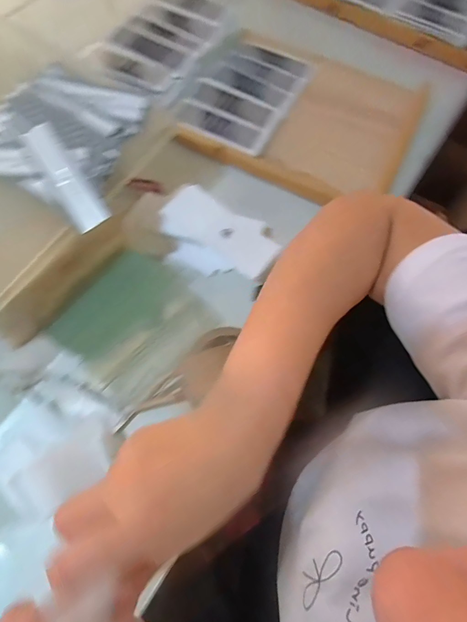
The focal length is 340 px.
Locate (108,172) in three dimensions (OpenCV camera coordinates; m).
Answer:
(-0.124, -0.138, 0.342)

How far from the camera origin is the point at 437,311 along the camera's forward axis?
25.4 centimetres

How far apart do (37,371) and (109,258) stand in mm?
153

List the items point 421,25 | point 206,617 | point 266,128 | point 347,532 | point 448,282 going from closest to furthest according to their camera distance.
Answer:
point 448,282
point 347,532
point 206,617
point 266,128
point 421,25

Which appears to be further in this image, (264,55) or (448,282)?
(264,55)

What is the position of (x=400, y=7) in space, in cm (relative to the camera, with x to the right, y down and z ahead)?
(30.6, -55.7, 63.2)

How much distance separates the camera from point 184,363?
0.367 m

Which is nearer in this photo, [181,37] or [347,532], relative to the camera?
[347,532]

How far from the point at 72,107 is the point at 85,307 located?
211 millimetres

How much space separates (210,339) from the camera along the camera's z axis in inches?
14.97

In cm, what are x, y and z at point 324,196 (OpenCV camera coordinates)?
(12.7, -16.0, 48.3)

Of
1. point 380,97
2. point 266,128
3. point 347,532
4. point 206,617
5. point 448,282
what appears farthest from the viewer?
point 380,97

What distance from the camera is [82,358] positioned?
15.08 inches

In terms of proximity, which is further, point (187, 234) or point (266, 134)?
point (266, 134)

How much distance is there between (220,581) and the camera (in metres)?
0.431

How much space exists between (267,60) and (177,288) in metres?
0.438

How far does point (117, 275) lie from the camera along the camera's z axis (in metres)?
0.428

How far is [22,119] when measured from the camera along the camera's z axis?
34.8 cm

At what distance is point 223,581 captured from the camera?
0.431m

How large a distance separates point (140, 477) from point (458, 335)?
0.759ft

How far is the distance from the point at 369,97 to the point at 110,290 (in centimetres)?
50.6

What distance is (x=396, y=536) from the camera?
0.809 feet

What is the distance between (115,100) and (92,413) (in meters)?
0.330
